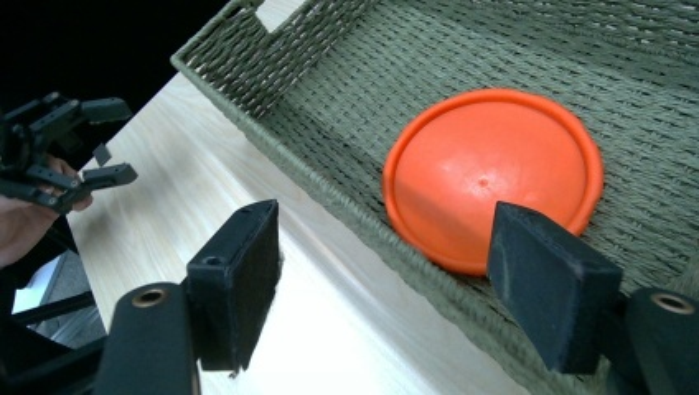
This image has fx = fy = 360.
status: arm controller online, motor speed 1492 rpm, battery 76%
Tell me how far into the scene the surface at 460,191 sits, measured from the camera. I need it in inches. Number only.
10.5
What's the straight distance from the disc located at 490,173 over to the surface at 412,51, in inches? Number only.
6.8
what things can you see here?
a woven basket, an orange disc, a light wooden table, dark gripper jaws, and part of someone's hand by another device.
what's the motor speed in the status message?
the motor speed is 1492 rpm.
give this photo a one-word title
reaching
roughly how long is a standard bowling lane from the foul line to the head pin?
it's about 60 feet, or roughly 18.3 metres.
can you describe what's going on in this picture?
a dark gripper with two jaws is held over a pale wood-look table, next to a woven grey-green basket. there's a round orange disc lying in the basket. off to the left, a hand is near another dark gripper-like device.
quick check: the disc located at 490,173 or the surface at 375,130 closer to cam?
disc located at 490,173
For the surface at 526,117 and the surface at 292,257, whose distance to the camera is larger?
surface at 292,257
